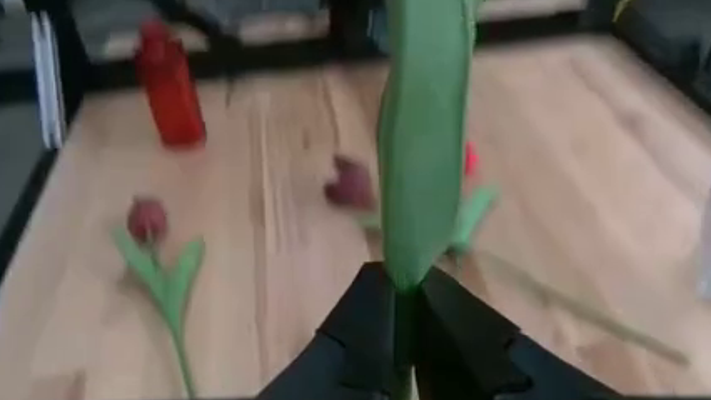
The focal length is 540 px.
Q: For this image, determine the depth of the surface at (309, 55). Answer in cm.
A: Its depth is about 73.3 cm.
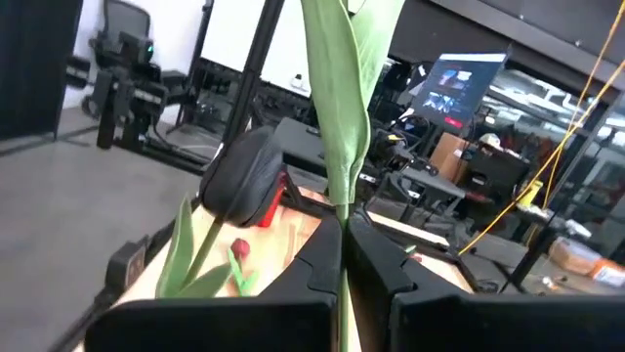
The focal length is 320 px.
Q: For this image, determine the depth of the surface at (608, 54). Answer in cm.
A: Its depth is about 350.2 cm.
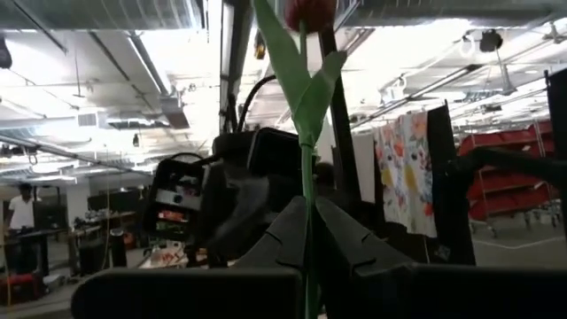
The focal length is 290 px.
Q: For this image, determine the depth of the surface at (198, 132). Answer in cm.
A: Its depth is about 557.1 cm.
